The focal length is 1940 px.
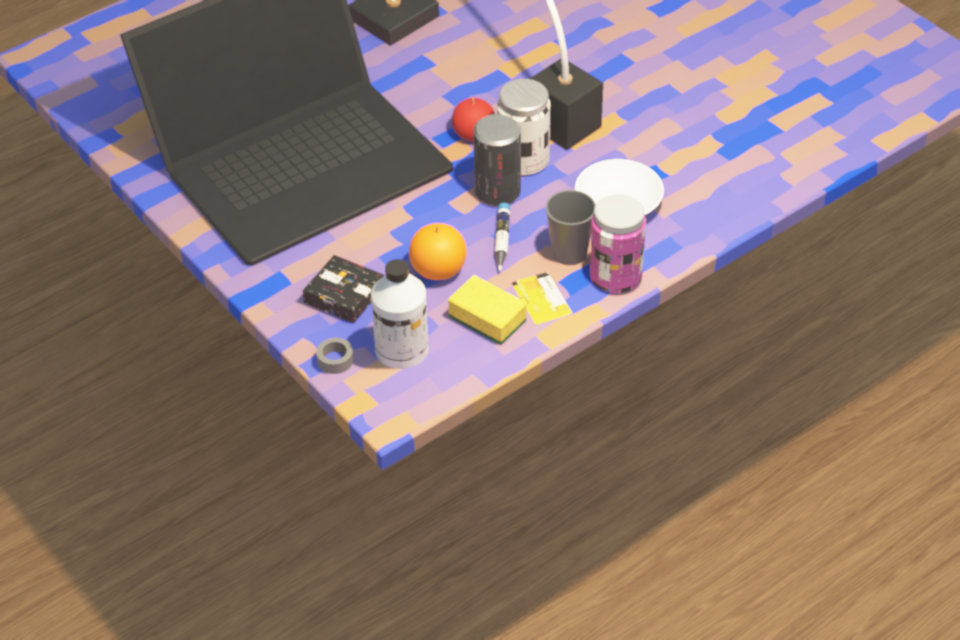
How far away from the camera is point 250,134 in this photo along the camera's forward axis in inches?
111.95

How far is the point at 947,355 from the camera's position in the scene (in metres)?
3.466

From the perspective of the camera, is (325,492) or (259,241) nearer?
(259,241)

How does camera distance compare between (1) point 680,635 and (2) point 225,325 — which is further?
(2) point 225,325

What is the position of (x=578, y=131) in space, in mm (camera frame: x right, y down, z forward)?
(143, -275, 2822)

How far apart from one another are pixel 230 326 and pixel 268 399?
0.646 feet

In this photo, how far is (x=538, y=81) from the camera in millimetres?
2802

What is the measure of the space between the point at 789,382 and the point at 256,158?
1.123 metres

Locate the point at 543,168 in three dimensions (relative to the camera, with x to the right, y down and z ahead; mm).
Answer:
(92, -218, 2795)

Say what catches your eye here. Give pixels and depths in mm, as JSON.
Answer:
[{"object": "box", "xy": [342, 288], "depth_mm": 2604}, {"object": "cup", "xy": [570, 225], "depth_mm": 2596}]

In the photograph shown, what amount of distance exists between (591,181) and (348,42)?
17.10 inches

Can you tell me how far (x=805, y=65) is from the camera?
2.958 metres

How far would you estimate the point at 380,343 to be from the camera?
2.517 meters

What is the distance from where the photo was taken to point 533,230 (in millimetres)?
2715

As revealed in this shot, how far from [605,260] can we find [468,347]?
21.7 cm

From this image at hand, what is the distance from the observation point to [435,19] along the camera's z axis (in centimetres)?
304.9

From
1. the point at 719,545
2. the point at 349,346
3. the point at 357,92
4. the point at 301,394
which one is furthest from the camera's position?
the point at 301,394

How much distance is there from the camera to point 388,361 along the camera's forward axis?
99.69 inches
